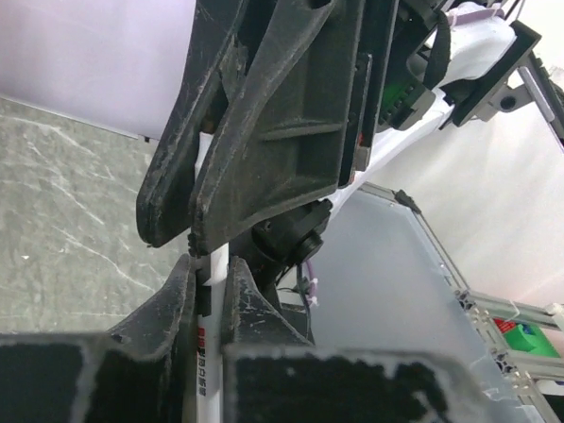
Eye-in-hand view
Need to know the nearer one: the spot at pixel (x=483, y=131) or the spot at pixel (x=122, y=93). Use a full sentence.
In this photo, of the spot at pixel (x=483, y=131) and the spot at pixel (x=122, y=93), the one closer to the camera is the spot at pixel (x=122, y=93).

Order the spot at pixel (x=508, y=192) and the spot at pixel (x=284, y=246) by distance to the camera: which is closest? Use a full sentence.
Comparing how far the spot at pixel (x=508, y=192) and the spot at pixel (x=284, y=246) are from the camera, the nearer is the spot at pixel (x=284, y=246).

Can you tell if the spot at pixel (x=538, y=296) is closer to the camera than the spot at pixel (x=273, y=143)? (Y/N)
N.

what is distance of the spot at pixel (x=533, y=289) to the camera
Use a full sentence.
In camera coordinates, the spot at pixel (x=533, y=289) has a depth of 216.2 cm.

